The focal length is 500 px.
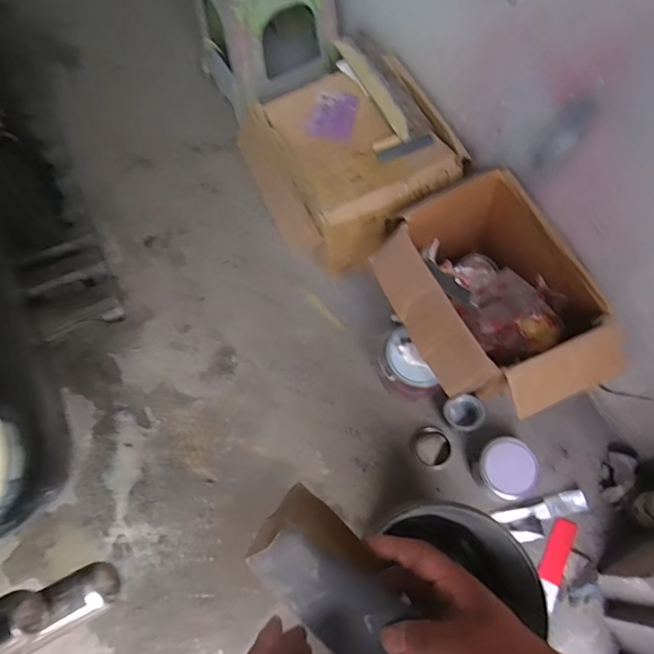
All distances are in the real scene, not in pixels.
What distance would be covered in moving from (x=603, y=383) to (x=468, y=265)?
408 millimetres

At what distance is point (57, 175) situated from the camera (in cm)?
170.8

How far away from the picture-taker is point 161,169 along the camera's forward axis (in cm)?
166.4

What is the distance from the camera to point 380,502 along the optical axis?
1207 mm

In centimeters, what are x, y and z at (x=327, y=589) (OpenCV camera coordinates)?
(0.0, 17.8, 34.0)

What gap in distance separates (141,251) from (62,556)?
841mm

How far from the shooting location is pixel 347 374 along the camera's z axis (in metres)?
1.343

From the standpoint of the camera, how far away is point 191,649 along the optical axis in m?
1.095

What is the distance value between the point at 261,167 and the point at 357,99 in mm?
323

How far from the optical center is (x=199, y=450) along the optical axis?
1266 millimetres

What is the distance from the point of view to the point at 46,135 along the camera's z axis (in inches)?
69.62

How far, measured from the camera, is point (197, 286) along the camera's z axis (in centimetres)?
146.2

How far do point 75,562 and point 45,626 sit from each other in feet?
1.643

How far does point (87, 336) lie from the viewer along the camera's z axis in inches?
54.68

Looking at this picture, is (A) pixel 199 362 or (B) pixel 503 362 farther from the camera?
(A) pixel 199 362

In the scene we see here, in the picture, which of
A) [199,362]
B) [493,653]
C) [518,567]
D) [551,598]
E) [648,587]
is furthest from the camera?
[199,362]

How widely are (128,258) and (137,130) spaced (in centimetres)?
68.3

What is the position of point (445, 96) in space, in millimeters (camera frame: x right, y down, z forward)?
(308, -600, 1301)

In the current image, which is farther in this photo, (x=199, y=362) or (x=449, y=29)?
(x=199, y=362)

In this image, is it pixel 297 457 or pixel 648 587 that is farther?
pixel 297 457

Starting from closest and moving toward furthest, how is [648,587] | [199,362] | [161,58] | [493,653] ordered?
[493,653]
[648,587]
[199,362]
[161,58]

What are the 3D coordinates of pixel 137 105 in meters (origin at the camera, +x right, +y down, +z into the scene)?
(-0.713, -0.831, 1.882)

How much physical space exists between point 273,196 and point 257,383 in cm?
53.0
